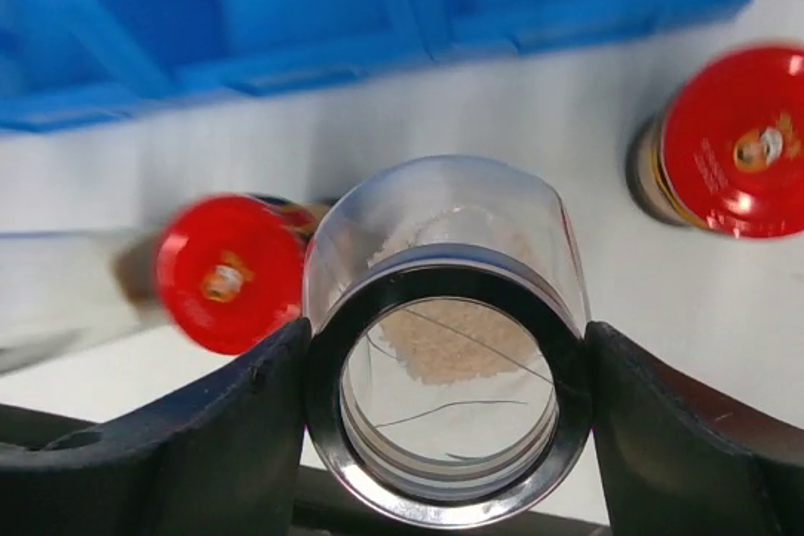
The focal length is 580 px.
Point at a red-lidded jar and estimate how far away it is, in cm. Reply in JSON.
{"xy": [760, 147], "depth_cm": 19.2}
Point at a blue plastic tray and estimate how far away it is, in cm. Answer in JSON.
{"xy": [116, 11], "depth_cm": 27.1}
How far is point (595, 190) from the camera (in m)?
0.33
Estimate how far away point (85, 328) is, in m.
0.37
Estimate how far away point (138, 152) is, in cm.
38.3
